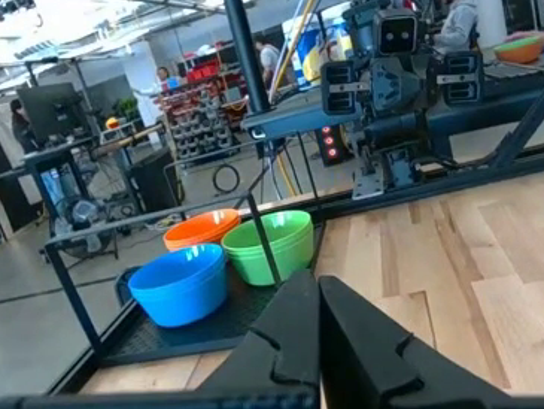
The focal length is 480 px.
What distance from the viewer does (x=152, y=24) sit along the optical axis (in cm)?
410.5

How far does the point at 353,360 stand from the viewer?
0.072 metres

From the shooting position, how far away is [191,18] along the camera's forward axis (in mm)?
4099

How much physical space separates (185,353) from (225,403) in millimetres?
412

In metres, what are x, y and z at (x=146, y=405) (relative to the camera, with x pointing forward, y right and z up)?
(0.036, -0.009, -0.015)

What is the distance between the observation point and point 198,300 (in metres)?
0.481

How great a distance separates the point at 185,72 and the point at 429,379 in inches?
162.24

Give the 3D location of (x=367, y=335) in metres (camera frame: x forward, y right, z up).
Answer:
(0.075, 0.015, -0.021)

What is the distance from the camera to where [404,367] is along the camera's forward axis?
6.4 centimetres

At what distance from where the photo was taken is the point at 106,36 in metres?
4.140

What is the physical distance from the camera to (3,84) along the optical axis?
434.8 centimetres

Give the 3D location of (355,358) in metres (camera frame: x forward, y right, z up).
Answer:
(0.071, 0.012, -0.023)

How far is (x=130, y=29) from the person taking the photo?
4128 millimetres

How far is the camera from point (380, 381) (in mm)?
62
